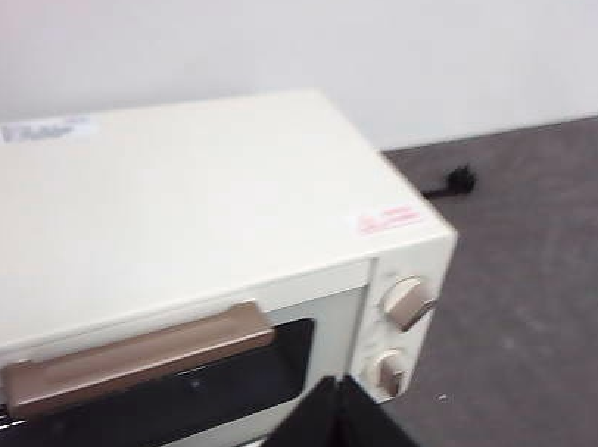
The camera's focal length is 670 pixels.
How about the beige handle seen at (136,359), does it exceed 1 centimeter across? yes
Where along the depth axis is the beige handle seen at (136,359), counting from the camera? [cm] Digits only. 33.9
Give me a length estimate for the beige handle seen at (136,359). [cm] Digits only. 13.2
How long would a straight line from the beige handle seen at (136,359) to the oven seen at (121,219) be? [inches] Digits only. 3.9
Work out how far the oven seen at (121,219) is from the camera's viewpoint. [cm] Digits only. 39.9
